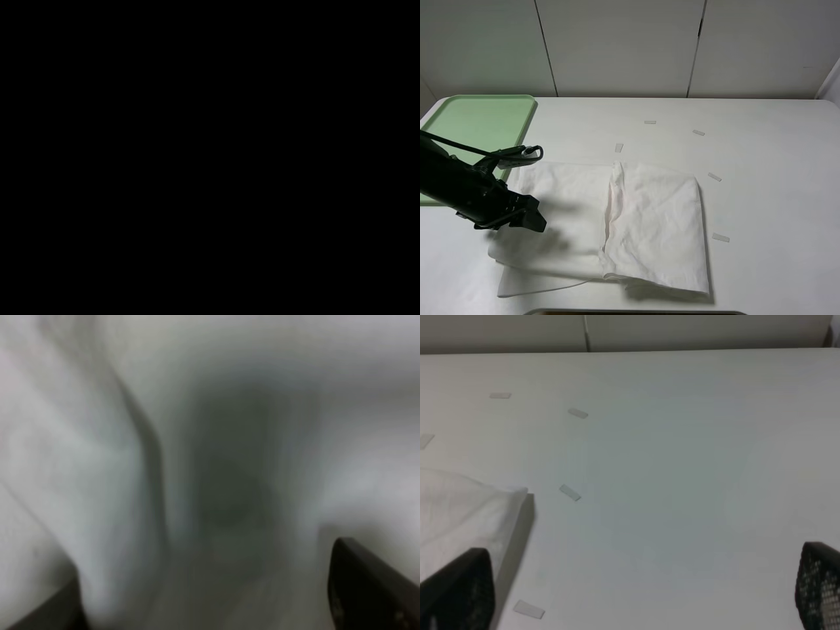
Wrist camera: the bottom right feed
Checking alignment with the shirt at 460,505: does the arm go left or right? left
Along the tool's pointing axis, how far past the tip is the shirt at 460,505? 27.0 cm
